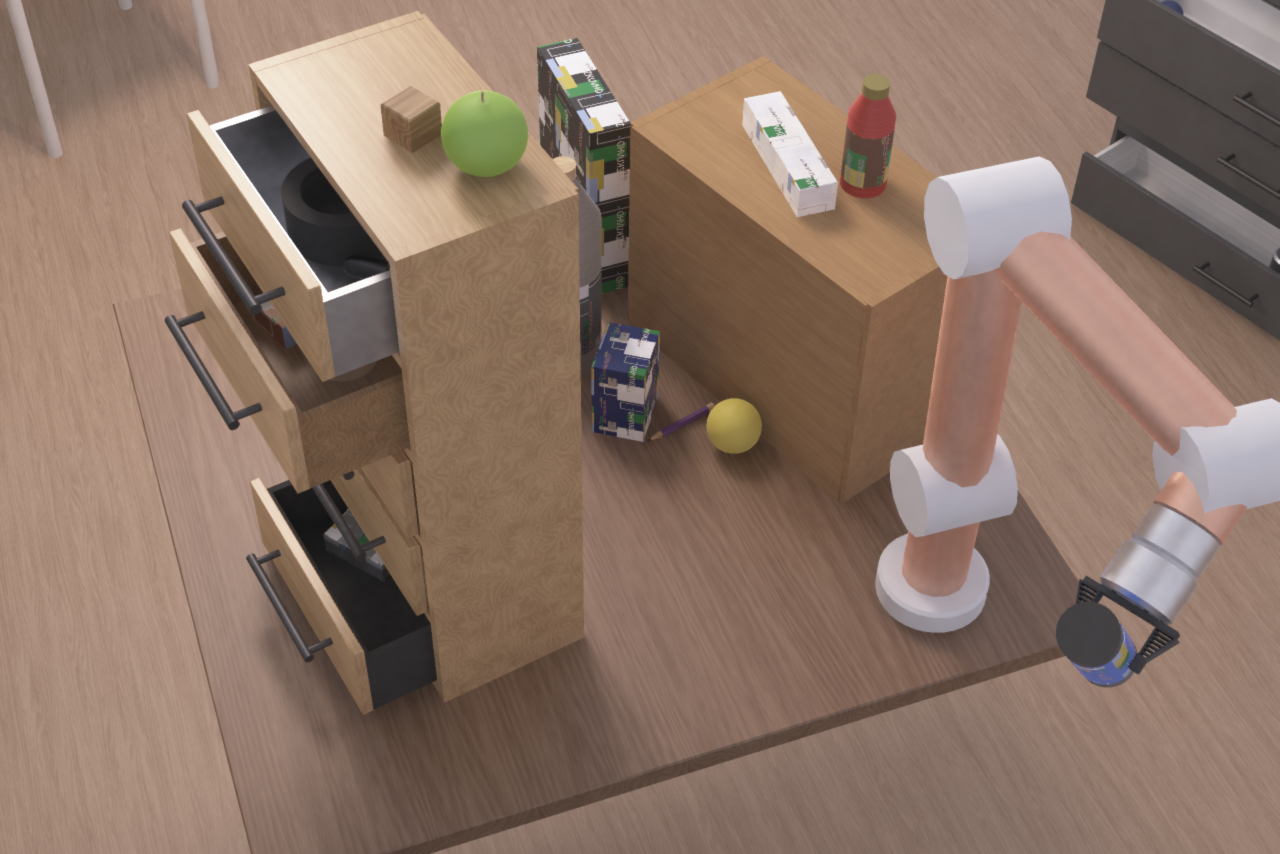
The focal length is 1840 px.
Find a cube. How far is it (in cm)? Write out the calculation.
Location: (411, 119)
Endpoints: (385, 135), (438, 102)
Size in the image = sqrt((438 - 385)^2 + (135 - 102)^2) = 62 px
Physical size ≈ 5.6 cm
Distance from the camera = focal length * physical size / size in the image = 1840 * 5.6 / 62 = 166.2 cm
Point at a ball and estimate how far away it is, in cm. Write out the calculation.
Location: (734, 426)
Endpoints: (734, 398), (734, 453)
Size in the image = 453 - 398 = 55 px
Physical size ≈ 6.6 cm
Distance from the camera = focal length * physical size / size in the image = 1840 * 6.6 / 55 = 220.8 cm
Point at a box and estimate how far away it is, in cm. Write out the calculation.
Location: (625, 381)
Endpoints: (614, 435), (634, 327)
Size in the image = sqrt((634 - 614)^2 + (435 - 327)^2) = 110 px
Physical size ≈ 13.6 cm
Distance from the camera = focal length * physical size / size in the image = 1840 * 13.6 / 110 = 227.5 cm
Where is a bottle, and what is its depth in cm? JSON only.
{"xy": [868, 139], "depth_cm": 201.2}
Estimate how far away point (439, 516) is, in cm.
176.9
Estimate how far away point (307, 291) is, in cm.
151.7
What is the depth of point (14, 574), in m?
3.096
